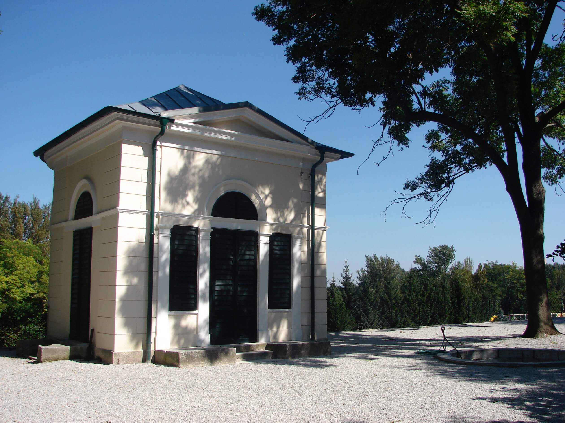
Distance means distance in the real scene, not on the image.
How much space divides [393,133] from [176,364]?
8.76 metres

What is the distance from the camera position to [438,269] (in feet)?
187

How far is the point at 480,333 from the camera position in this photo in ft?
54.1

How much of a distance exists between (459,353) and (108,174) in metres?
8.41

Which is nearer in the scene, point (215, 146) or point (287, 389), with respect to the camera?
point (287, 389)

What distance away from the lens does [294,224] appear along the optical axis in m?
12.0

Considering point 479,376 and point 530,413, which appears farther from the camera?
point 479,376

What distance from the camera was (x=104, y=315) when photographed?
9.84 m

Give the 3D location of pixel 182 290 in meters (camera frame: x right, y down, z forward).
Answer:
(-2.13, 1.67, 10.20)

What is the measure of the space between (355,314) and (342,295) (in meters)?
1.15

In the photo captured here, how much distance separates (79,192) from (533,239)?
40.5 ft

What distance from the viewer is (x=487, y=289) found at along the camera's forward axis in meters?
26.0

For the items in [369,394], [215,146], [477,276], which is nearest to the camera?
[369,394]

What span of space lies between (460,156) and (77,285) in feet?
43.1

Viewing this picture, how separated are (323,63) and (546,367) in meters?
8.58

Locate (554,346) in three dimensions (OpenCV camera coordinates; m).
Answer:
(6.65, 3.32, 11.77)

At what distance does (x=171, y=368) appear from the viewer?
8.90m

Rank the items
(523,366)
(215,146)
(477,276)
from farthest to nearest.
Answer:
(477,276) → (215,146) → (523,366)

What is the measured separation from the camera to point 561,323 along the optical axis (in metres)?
20.6

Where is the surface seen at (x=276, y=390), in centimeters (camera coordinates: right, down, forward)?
(-9, 266, 714)

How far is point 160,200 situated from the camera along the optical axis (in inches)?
400

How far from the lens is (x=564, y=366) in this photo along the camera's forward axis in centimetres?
904
